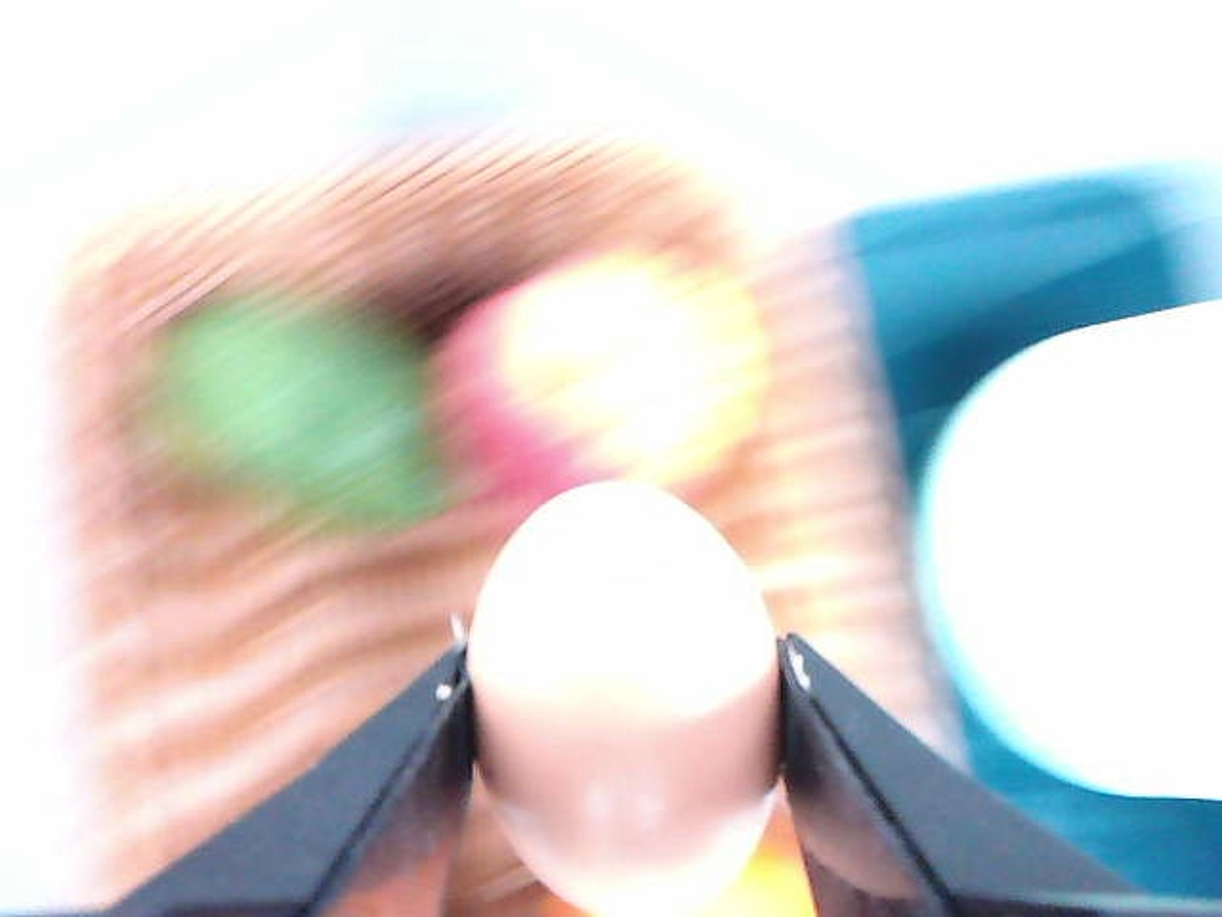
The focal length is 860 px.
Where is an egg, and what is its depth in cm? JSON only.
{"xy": [621, 650], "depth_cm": 10.2}
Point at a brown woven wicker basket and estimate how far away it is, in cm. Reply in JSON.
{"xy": [249, 639], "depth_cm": 23.5}
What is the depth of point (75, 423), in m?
0.20
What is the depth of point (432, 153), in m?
0.23
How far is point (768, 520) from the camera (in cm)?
25.3
